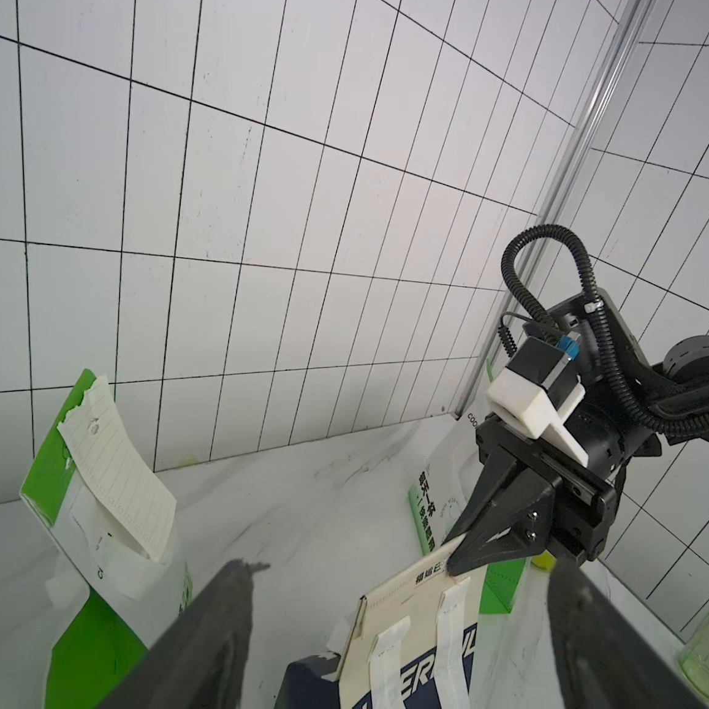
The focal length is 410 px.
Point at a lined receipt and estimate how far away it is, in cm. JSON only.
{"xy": [118, 475], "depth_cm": 32.2}
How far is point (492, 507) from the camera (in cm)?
26.8
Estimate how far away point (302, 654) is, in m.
0.447
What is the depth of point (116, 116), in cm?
39.1
